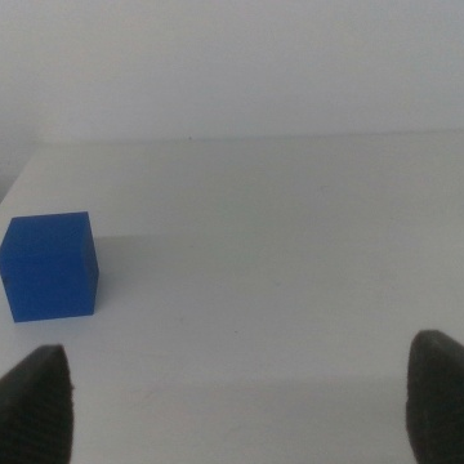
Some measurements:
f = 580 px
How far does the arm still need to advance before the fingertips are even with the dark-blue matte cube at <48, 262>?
23.2 centimetres in the pointing direction.
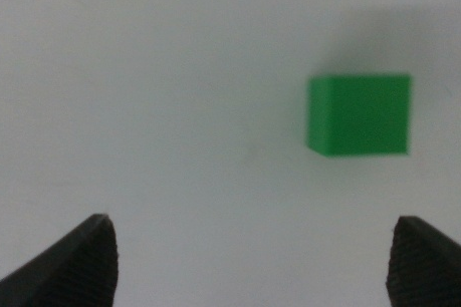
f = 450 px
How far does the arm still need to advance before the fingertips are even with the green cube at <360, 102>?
15.2 centimetres in the pointing direction.
